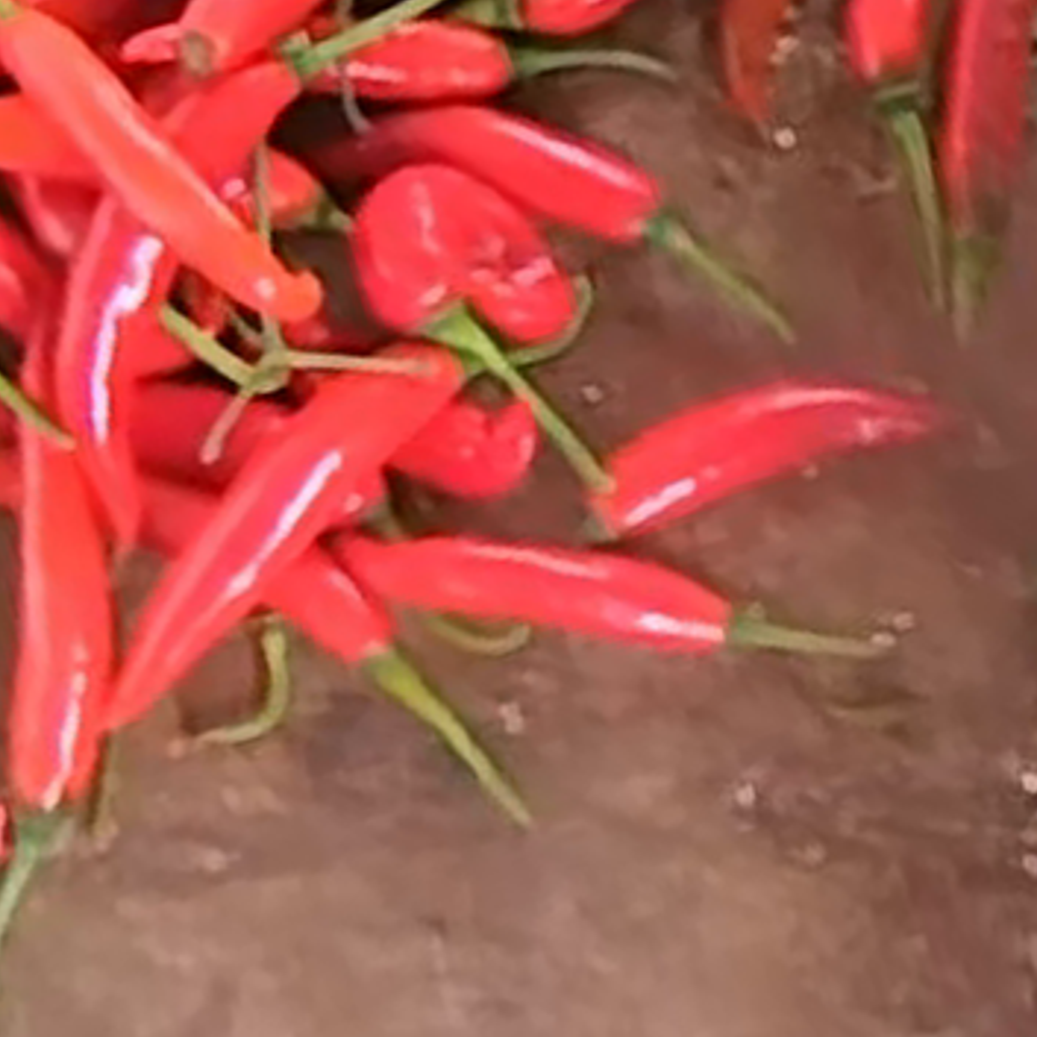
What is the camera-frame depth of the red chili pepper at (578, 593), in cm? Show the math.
Edges: (334, 552), (889, 641)
True size parallel to the image plane ≈ 11.2 cm
Size in pixels = √((889 − 334)² + (641 − 552)²) = 562 px
Focal length ≈ 2310 px
Depth = focal length × true size ÷ size in pixels = 2310 × 11.2 ÷ 562 = 46.0 cm
